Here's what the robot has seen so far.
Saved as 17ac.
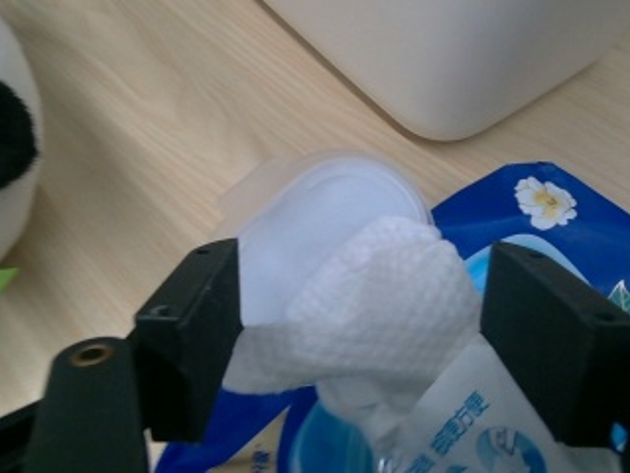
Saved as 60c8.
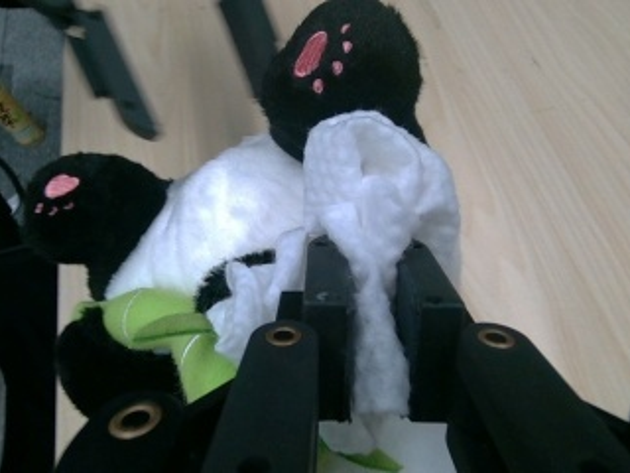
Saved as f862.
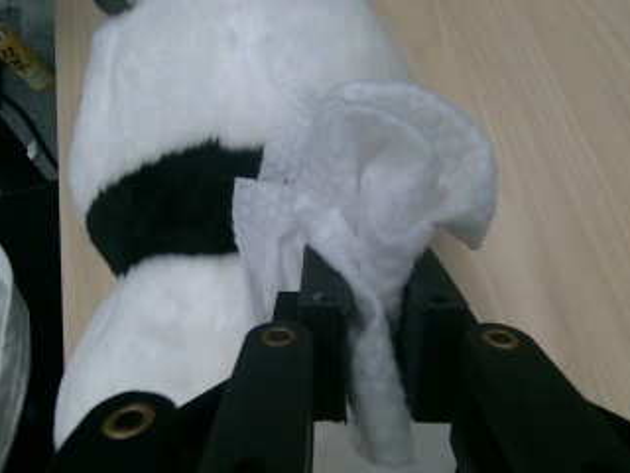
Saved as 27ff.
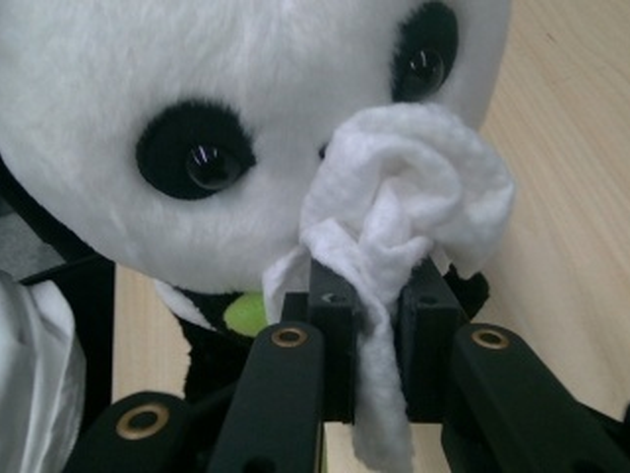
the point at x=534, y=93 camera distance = 29.7 cm.
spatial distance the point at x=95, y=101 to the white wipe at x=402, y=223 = 7.0 cm.
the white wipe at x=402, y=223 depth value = 8.5 cm.
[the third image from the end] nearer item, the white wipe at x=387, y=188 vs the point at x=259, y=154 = The white wipe at x=387, y=188.
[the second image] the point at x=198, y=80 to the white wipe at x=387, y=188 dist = 25.8 cm.
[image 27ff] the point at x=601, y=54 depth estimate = 30.4 cm.
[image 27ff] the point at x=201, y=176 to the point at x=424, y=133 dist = 5.5 cm.
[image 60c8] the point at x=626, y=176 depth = 26.8 cm.
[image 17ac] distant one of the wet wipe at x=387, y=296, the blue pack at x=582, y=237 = The blue pack.
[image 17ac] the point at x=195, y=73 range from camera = 25.5 cm.
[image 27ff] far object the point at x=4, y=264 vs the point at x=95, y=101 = The point at x=4, y=264.
